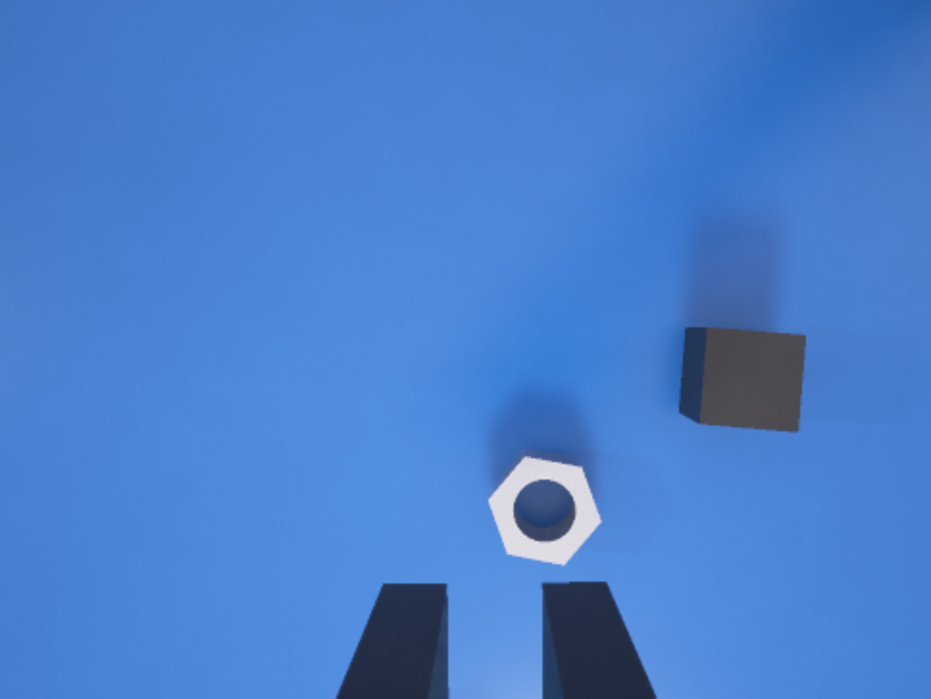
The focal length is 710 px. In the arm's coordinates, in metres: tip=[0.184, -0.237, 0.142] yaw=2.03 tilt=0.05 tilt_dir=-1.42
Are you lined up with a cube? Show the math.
Cube: at (743, 378)
Where the gripper would land: (511, 474)
Gap right in the picture ≈ 0.084 m
Gap up in the picture ≈ 0.037 m
Picture right, in the arm's axes = (cos(yaw), sin(yaw)) = (cos(2.03), sin(2.03)) = (-0.443, 0.896)
Picture up, in the arm's axes = (-sin(yaw), cos(yaw)) = (-0.896, -0.443)
Move = gap right × picture right + gap up × picture up = 0.084 × (-0.443, 0.896) + 0.037 × (-0.896, -0.443) = (-0.070, 0.059) m
Goal = tip + move = (0.184, -0.237) + (-0.070, 0.059) = (0.114, -0.178) m
Distance to move = √((-0.070)² + 0.059²) = 0.092 m
Lined up (within 0.02 m)? 0.092 ≥ 0.02, so no
